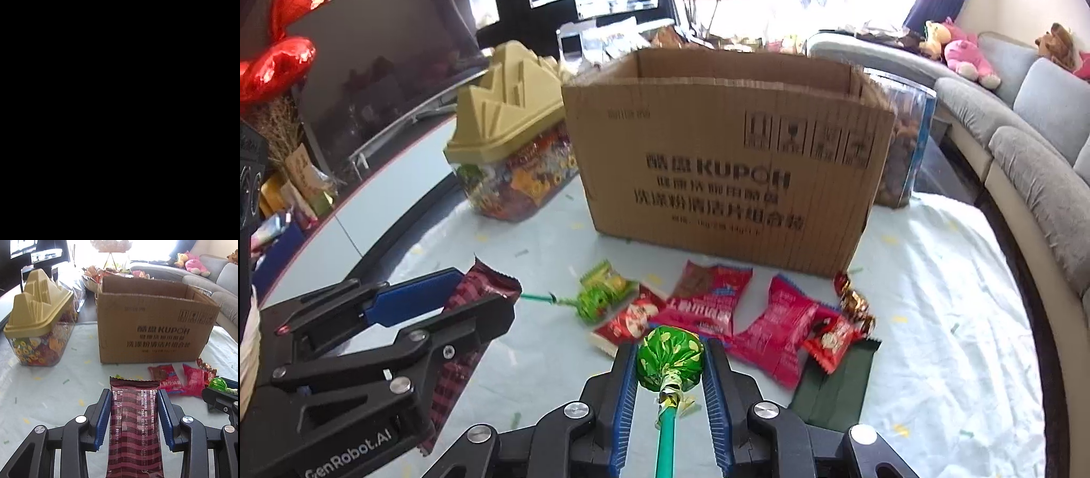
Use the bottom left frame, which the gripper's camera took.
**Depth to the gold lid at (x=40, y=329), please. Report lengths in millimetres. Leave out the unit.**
225

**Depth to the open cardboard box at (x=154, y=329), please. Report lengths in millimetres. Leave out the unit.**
241

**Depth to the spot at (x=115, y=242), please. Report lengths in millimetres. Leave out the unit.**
405

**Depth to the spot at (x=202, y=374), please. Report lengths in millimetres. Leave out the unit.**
240

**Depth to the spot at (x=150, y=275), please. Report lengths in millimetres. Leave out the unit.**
1614

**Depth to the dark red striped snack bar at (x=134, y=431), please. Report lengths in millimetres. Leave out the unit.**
102

